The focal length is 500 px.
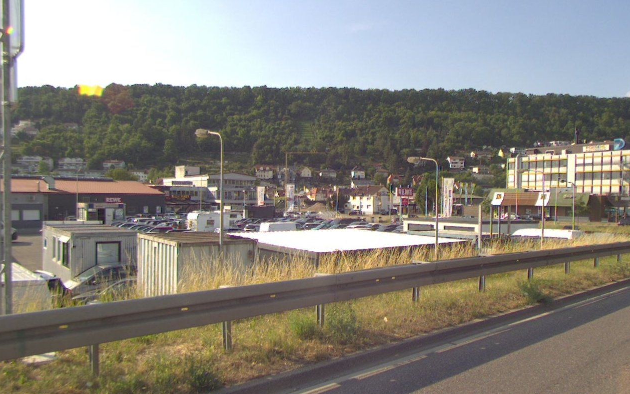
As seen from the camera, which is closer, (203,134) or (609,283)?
(609,283)

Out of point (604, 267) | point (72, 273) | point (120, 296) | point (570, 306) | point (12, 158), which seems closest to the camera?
point (12, 158)

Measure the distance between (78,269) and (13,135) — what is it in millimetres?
17813

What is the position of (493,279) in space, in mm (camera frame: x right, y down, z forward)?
(3448, 1545, 9615)

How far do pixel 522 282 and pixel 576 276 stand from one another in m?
2.84

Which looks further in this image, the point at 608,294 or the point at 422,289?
the point at 608,294

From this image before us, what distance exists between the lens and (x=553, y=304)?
8297 millimetres

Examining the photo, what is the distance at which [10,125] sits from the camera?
14.6 feet

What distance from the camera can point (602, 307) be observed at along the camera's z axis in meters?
8.09

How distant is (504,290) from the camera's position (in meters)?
8.48

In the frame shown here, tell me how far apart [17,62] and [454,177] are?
50.8 metres

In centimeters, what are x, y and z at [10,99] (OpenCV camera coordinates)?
(-272, -84, 444)

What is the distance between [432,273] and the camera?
22.7 feet

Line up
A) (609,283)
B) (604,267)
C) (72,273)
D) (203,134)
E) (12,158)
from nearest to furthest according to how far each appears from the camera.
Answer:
(12,158) < (609,283) < (604,267) < (203,134) < (72,273)

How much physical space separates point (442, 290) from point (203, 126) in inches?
336

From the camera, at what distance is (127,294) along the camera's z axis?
6471 millimetres

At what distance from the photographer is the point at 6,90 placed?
442 centimetres

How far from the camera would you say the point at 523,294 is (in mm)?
7855

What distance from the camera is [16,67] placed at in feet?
15.0

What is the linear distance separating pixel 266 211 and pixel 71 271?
55.5 metres

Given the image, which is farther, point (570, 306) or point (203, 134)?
point (203, 134)

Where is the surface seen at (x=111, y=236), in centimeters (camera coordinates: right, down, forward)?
(-878, 165, 2125)

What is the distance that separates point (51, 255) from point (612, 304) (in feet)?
77.4
